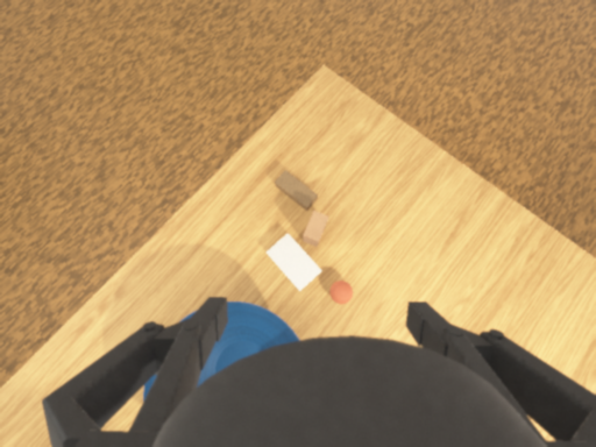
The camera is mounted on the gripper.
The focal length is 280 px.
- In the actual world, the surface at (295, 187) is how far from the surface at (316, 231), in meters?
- Around 0.091m
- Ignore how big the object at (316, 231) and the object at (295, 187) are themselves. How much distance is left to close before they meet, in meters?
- Around 0.017m
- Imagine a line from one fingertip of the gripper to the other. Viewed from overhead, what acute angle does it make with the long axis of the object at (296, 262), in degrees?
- Around 47 degrees
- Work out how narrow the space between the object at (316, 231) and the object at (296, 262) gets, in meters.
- Around 0.011m
